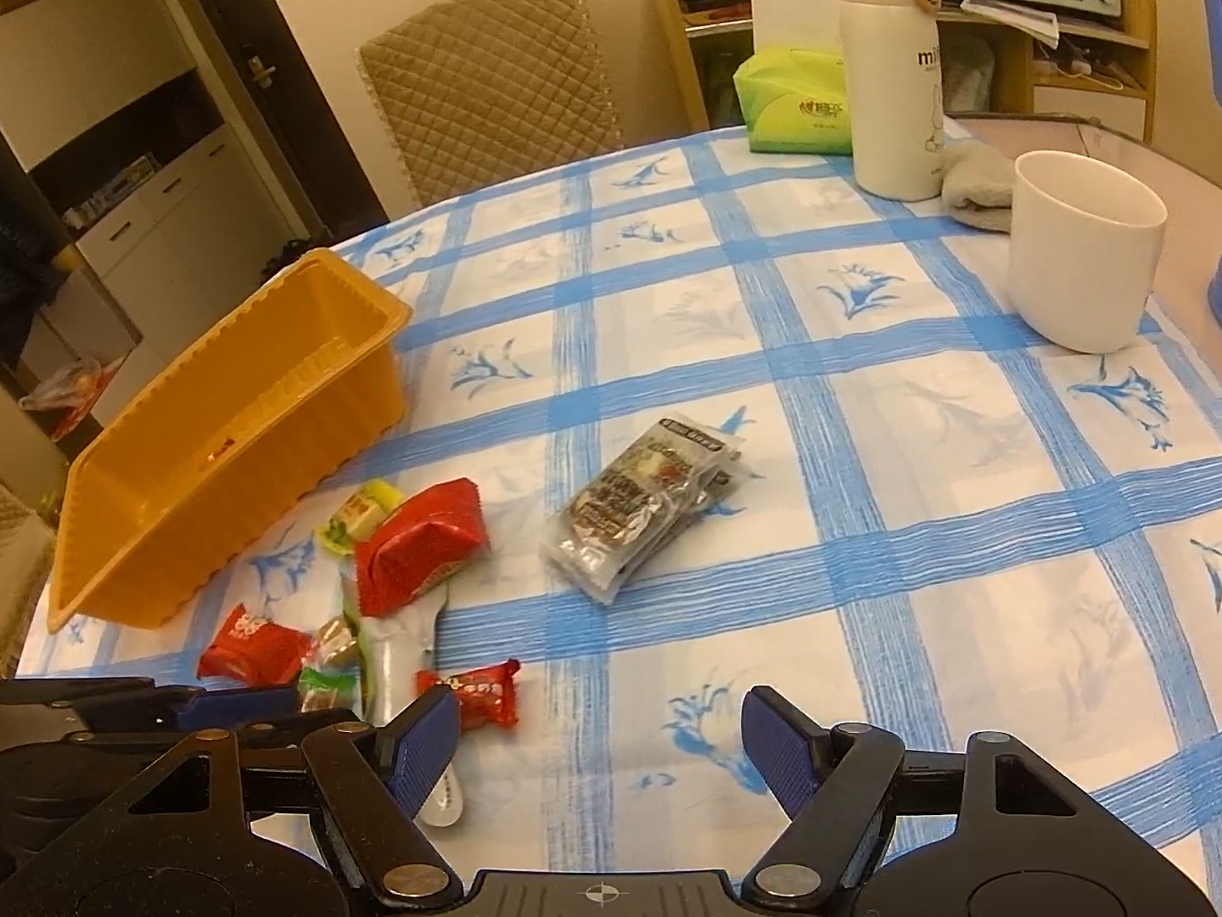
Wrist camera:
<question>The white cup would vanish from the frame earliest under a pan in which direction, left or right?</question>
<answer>Left.</answer>
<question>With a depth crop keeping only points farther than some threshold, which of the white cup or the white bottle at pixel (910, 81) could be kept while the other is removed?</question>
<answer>The white bottle.</answer>
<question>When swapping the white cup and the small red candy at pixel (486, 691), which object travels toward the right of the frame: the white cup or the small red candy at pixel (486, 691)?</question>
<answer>The small red candy.</answer>
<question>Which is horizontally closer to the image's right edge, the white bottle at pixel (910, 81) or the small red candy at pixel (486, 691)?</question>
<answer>The white bottle.</answer>
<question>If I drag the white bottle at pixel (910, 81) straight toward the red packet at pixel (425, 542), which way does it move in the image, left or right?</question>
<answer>Left.</answer>
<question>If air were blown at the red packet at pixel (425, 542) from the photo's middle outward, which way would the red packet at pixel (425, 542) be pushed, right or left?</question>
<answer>Left.</answer>
